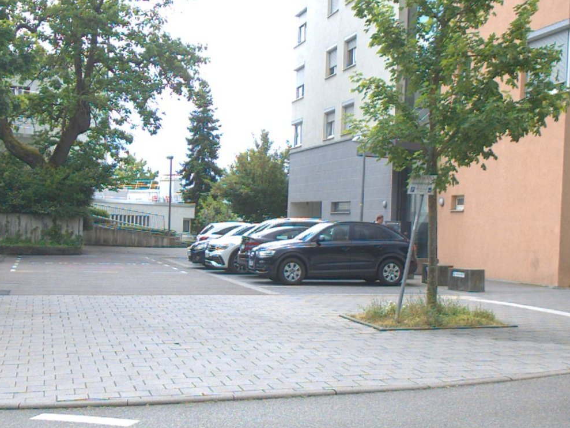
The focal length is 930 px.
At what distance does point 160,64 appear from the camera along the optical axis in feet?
134

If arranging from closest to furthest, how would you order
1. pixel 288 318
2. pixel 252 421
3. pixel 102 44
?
pixel 252 421 < pixel 288 318 < pixel 102 44

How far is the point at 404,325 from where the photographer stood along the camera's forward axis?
13998 millimetres

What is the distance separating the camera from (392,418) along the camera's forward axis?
797 centimetres

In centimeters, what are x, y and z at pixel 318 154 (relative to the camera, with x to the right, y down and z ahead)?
(157, -271, 4464)

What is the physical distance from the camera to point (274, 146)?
5404 cm

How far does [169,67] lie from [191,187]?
28496mm

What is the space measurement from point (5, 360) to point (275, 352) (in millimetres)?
3323

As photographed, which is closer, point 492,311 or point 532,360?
point 532,360

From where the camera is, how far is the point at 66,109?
136 ft

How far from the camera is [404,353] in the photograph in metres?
11.4

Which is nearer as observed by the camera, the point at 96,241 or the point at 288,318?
the point at 288,318

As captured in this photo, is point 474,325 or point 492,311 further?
point 492,311

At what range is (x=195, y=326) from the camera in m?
14.4

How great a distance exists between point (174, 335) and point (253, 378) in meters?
3.93

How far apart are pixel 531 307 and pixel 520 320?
2.23 metres

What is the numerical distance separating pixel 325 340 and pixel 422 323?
81.8 inches

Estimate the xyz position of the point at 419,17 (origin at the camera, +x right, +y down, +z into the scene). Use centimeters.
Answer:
(211, -293, 1493)

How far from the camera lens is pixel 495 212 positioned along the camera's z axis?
90.1 feet

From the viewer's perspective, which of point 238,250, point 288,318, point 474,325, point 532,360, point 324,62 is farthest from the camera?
point 324,62

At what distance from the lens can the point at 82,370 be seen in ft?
33.9

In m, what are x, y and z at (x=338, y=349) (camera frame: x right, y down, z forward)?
(0.67, 1.63, 11.73)

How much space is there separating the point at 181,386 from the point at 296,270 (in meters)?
14.3
